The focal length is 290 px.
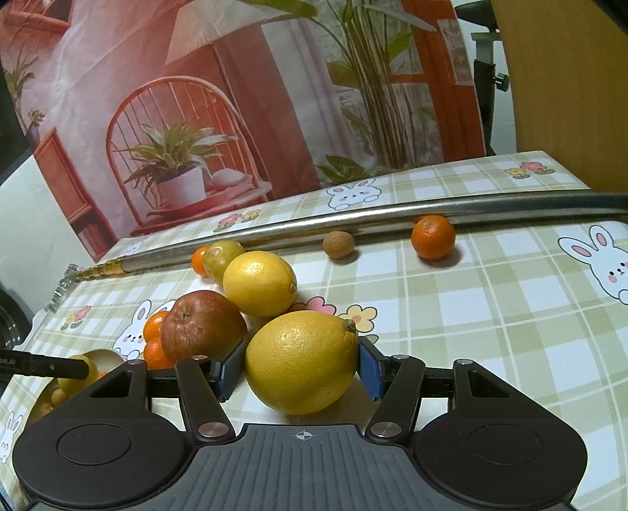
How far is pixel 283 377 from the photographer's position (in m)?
0.11

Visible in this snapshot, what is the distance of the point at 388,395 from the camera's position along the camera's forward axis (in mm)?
72

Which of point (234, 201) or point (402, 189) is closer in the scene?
point (402, 189)

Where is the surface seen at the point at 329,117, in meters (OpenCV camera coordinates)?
(0.053, -0.328, 0.551)

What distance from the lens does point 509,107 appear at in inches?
25.55

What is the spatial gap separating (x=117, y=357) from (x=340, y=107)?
579 mm

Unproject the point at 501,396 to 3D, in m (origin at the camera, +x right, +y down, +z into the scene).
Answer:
(0.055, 0.034, 0.063)

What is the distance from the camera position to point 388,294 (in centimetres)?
22.3

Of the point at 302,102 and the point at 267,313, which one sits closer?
the point at 267,313

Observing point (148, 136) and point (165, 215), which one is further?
point (165, 215)

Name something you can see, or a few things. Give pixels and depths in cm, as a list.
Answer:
- small brown fruit (338,244): 26.8 cm
- bowl (107,355): 24.2 cm
- large lemon (302,361): 11.3 cm

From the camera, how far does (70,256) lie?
3.520ft

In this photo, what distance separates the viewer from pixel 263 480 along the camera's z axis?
43 mm

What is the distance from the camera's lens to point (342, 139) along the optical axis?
1.900 ft

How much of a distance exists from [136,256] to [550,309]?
0.52m

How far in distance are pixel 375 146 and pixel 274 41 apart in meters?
0.31

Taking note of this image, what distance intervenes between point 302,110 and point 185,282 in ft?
1.42

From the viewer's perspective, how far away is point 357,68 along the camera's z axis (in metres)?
0.47
